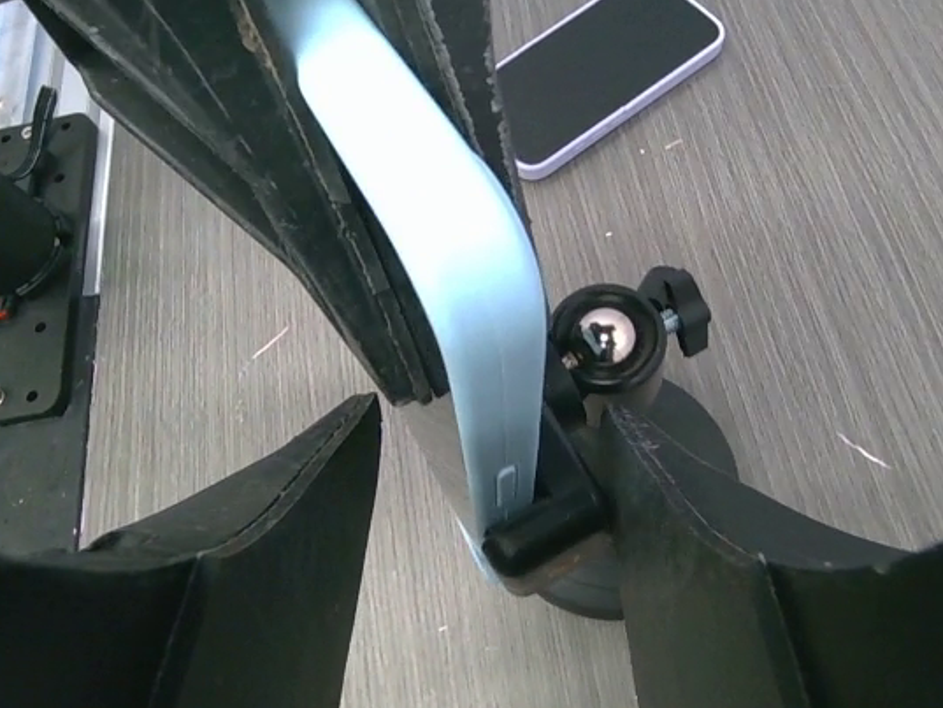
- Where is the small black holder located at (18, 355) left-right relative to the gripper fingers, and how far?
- That's 25.8 cm to the left.
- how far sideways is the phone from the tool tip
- Estimate: 8.5 cm to the right.
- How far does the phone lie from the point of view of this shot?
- About 39.6 cm.
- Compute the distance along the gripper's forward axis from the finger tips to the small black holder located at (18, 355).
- Approx. 14.5 cm.
